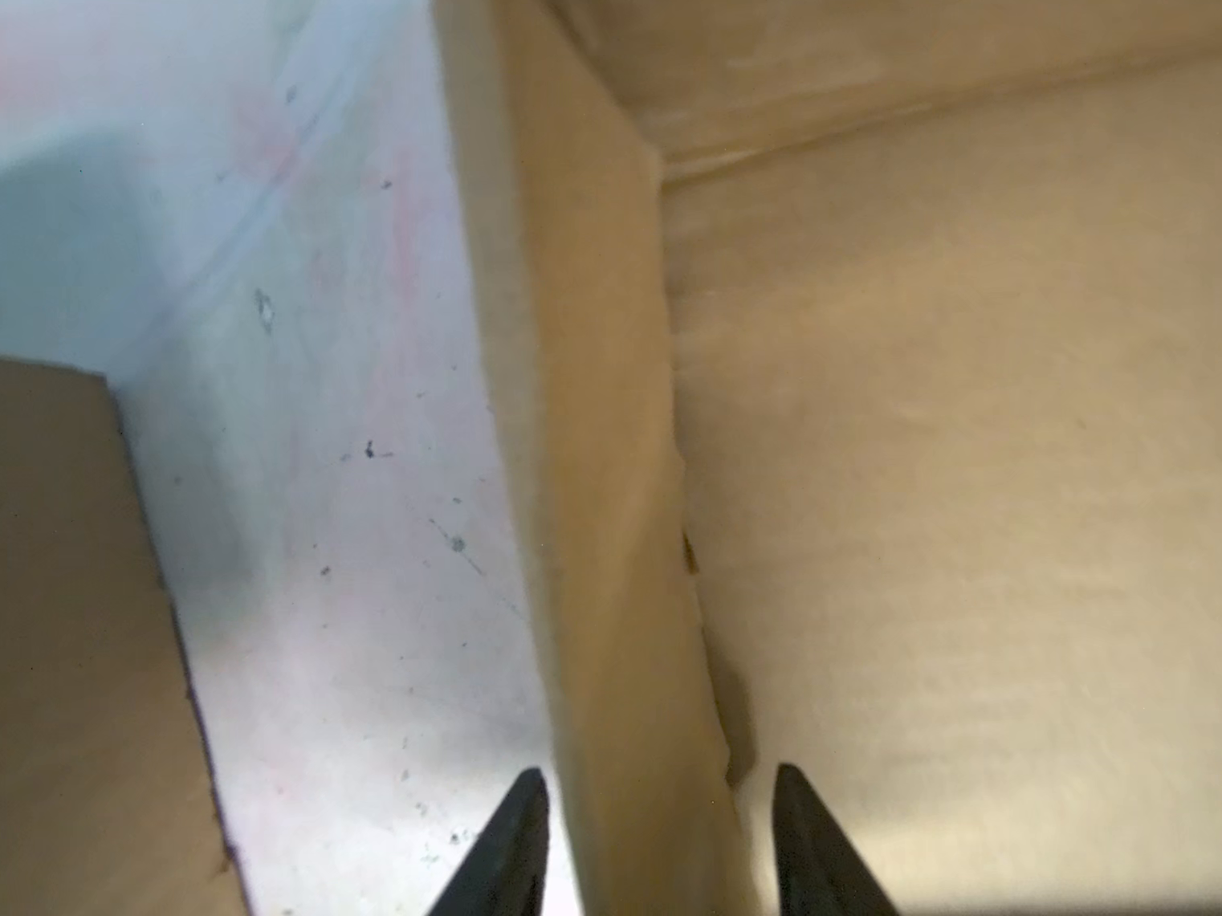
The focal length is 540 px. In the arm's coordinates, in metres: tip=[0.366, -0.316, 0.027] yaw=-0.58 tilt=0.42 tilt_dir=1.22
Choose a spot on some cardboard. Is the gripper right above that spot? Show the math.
Cardboard: at (57, 773)
Spot straight below the gripper: (657, 741)
Gap right in the picture ≈ -0.107 m
Gap up in the picture ≈ 0.001 m
Picture right, in the arm's axes = (cos(yaw), sin(yaw)) = (cos(-0.58), sin(-0.58)) = (0.836, -0.548)
Picture up, in the arm's axes = (-sin(yaw), cos(yaw)) = (0.548, 0.836)
Move = gap right × picture right + gap up × picture up = -0.107 × (0.836, -0.548) + 0.001 × (0.548, 0.836) = (-0.089, 0.059) m
Goal = tip + move = (0.366, -0.316) + (-0.089, 0.059) = (0.277, -0.257) m
Length of the move = √((-0.089)² + 0.059²) = 0.107 m
Lined up (within 0.02 m)? 0.107 ≥ 0.02, so no
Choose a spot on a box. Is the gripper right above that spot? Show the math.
Box: at (967, 311)
Spot straight below the gripper: (657, 741)
Gap right in the picture ≈ 0.056 m
Gap up in the picture ≈ 0.079 m
Picture right, in the arm's axes = (cos(yaw), sin(yaw)) = (cos(-0.58), sin(-0.58)) = (0.836, -0.548)
Picture up, in the arm's axes = (-sin(yaw), cos(yaw)) = (0.548, 0.836)
Move = gap right × picture right + gap up × picture up = 0.056 × (0.836, -0.548) + 0.079 × (0.548, 0.836) = (0.090, 0.035) m
Goal = tip + move = (0.366, -0.316) + (0.090, 0.035) = (0.456, -0.281) m
Length of the move = √(0.090² + 0.035²) = 0.097 m
Lined up (within 0.02 m)? 0.097 ≥ 0.02, so no
